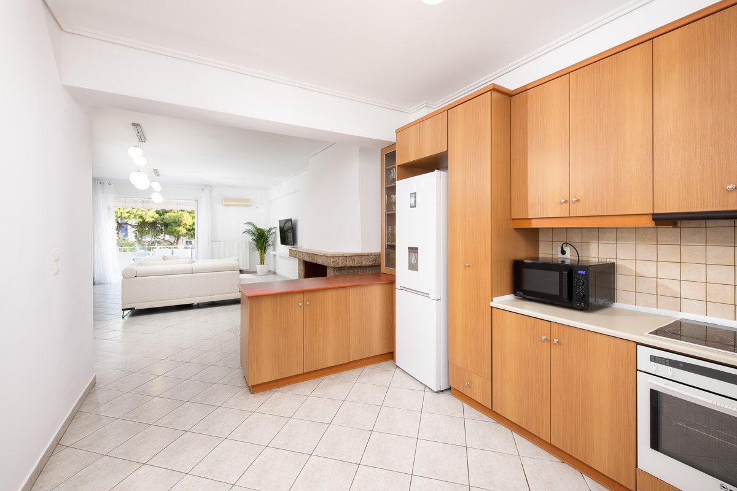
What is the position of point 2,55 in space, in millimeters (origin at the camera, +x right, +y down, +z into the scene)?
(-1578, -820, 1355)

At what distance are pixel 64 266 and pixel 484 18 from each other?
3191mm

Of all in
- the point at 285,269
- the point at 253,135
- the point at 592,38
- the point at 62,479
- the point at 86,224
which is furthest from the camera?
the point at 285,269

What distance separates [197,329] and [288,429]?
2.82 m

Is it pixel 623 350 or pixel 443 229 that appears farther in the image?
pixel 443 229

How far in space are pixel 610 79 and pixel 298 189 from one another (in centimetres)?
634

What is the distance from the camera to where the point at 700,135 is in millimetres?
1459

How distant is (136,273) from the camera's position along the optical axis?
486 cm

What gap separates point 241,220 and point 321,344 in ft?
25.3

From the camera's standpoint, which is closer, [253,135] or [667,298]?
[667,298]

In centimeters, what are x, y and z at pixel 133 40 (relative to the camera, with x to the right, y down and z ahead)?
(-166, -145, 222)

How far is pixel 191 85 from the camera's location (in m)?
2.43

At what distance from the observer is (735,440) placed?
120cm

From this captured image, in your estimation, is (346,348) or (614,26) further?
(346,348)

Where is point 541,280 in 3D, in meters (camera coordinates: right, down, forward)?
(1.14, 0.23, 2.07)

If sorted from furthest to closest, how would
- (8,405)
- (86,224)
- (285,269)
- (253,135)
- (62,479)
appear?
1. (285,269)
2. (253,135)
3. (86,224)
4. (62,479)
5. (8,405)

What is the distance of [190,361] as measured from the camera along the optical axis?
3.27 meters

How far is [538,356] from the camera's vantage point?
1894 mm

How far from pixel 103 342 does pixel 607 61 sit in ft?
17.9

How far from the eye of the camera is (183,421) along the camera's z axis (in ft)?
7.30

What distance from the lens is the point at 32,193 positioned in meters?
1.65

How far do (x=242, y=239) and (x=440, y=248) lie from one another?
27.2ft

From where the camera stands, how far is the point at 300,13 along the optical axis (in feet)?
6.44
